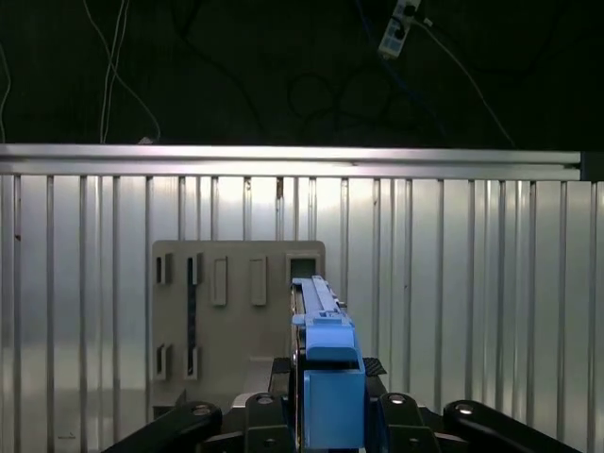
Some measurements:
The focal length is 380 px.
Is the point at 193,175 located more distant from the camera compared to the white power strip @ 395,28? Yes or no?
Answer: no
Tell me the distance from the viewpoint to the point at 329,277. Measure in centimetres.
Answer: 46.3cm
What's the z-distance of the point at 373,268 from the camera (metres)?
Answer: 0.466m
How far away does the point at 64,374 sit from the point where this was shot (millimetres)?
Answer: 455mm
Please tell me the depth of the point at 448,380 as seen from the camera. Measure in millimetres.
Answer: 469mm
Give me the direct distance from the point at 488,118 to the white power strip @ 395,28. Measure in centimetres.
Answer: 44.4cm
